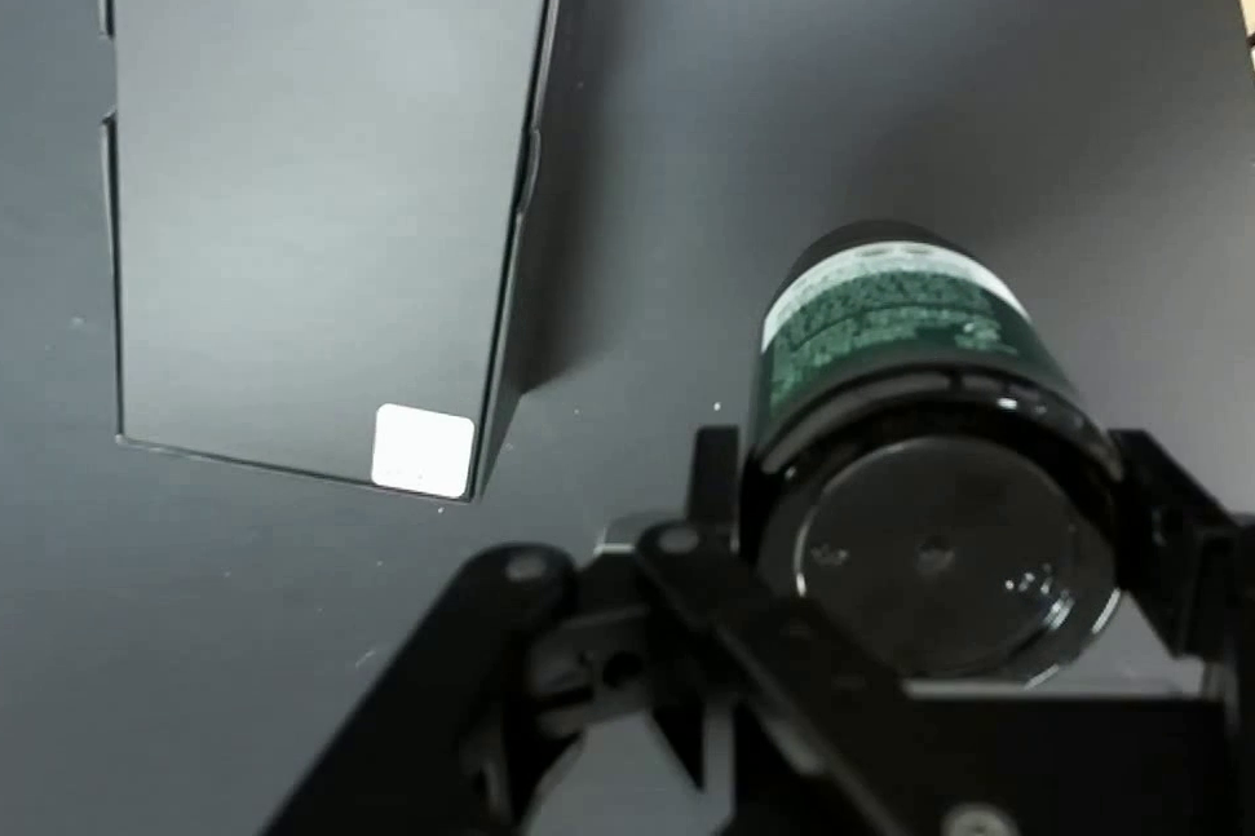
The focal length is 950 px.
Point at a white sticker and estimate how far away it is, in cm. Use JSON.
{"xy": [423, 451], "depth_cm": 27.2}
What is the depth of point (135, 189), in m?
0.24
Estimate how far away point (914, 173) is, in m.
0.32
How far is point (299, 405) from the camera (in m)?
0.26
